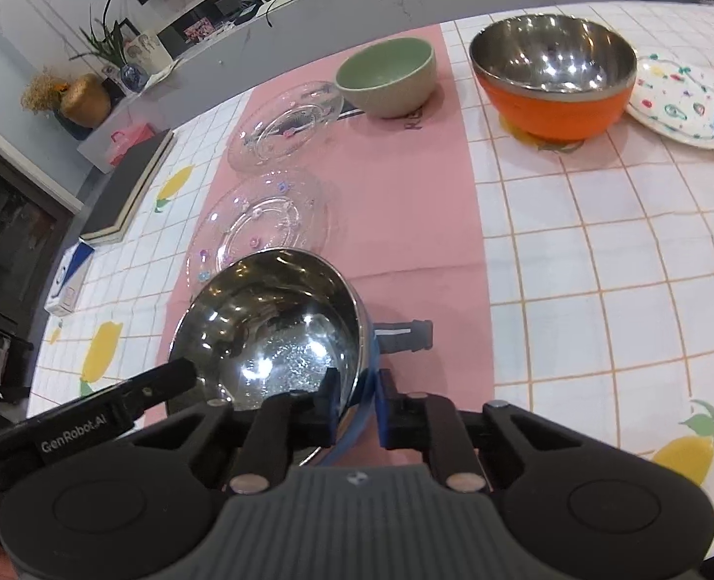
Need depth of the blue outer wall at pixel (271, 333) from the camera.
0.203 metres.
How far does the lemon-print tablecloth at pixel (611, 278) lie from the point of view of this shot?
0.187 metres.
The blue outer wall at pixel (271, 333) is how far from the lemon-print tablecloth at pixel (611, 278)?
0.206 metres.
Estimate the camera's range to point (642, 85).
0.223 metres.
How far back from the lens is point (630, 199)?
0.199 metres.
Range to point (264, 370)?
0.197 metres.
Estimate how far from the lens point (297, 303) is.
0.200 metres.
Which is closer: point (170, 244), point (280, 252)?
Point (280, 252).
